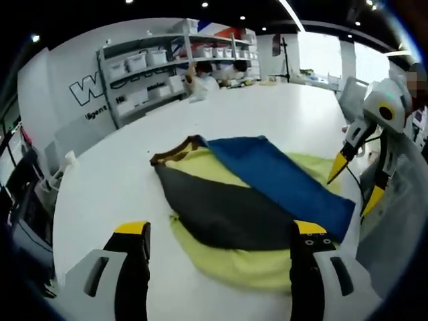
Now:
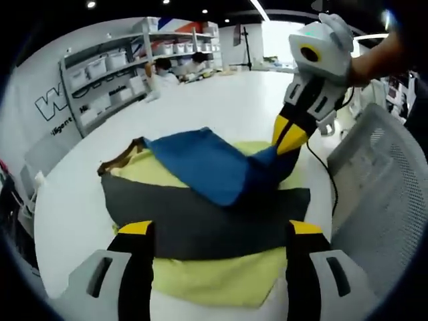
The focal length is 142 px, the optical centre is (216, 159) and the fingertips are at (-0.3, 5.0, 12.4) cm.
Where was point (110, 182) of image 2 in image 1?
[167, 173]
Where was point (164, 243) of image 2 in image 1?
[223, 234]
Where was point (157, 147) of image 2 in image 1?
[216, 147]
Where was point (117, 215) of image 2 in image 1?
[176, 205]
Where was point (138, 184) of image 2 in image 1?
[198, 178]
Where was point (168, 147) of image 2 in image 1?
[228, 149]
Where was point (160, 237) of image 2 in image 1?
[220, 230]
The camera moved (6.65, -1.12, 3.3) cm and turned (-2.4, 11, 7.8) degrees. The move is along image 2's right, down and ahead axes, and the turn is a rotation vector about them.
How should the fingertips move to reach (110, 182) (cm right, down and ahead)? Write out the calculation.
Match in image 1: (167, 173)
Lens distortion: too large to triangulate
Depth by eye ≈ 23.0 cm
Right of the camera ≈ -22.0 cm
Down from the camera ≈ 4.7 cm
Offset = (right, down, depth) - fingertips = (-22.0, 4.7, 23.0) - (-0.3, 5.0, 12.4) = (-21.7, -0.3, 10.6) cm
Between the fingers? no
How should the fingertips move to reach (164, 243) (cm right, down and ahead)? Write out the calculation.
Match in image 1: (223, 234)
Lens distortion: too large to triangulate
Depth by eye ≈ 15.4 cm
Right of the camera ≈ -6.9 cm
Down from the camera ≈ 11.0 cm
Offset = (right, down, depth) - fingertips = (-6.9, 11.0, 15.4) - (-0.3, 5.0, 12.4) = (-6.6, 6.0, 3.0) cm
Between the fingers? no
